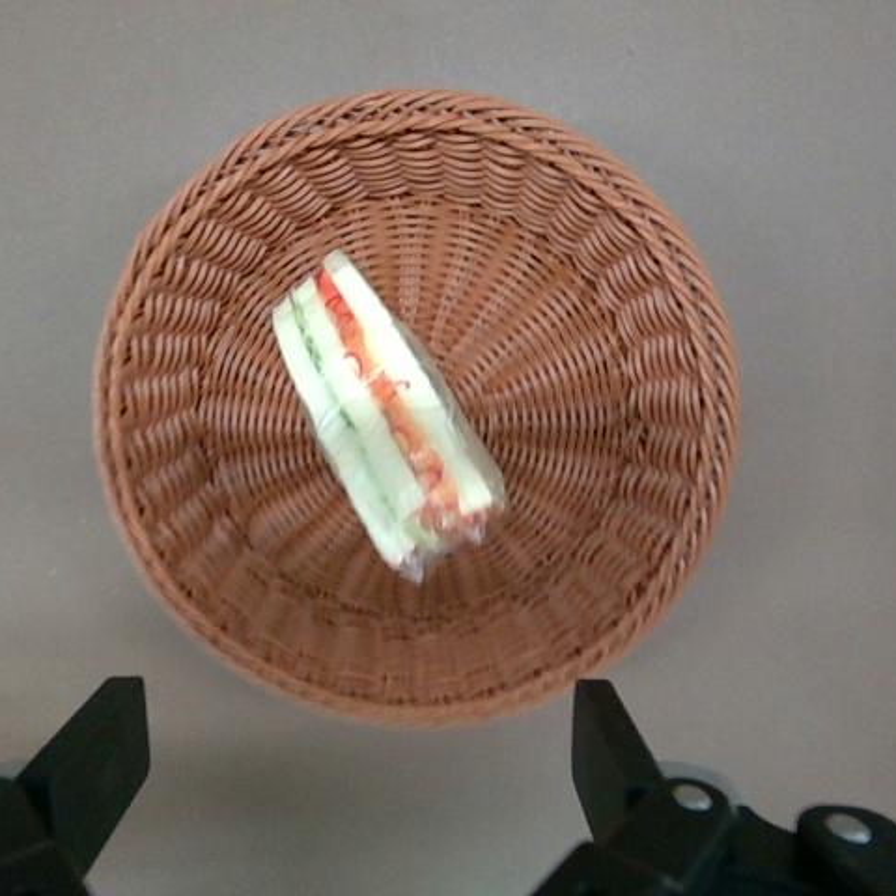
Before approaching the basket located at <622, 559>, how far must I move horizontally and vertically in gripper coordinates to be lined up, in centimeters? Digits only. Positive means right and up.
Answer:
11.4, -3.1
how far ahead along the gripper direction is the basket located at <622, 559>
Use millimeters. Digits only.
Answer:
194
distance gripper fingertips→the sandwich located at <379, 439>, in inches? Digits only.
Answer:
5.0
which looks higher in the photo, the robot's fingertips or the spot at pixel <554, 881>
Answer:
the robot's fingertips
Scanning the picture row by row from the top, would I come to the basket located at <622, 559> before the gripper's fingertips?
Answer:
yes
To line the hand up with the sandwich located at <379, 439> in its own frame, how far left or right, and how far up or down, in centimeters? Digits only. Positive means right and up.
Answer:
-0.2, 4.0
